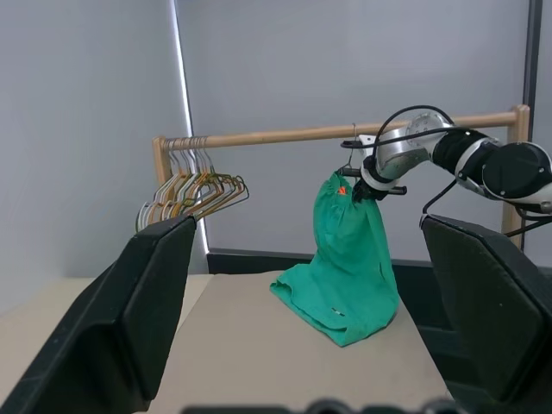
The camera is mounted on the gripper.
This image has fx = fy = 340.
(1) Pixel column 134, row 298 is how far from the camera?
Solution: ~64 mm
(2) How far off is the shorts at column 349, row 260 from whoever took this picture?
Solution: ~675 mm
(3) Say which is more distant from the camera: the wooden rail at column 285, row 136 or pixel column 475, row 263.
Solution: The wooden rail at column 285, row 136
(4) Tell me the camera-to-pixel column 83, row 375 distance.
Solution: ~59 mm
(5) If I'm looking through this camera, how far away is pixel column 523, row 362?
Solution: ~63 mm
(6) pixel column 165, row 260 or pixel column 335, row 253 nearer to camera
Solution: Pixel column 165, row 260
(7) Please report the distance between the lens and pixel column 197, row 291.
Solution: ~717 mm
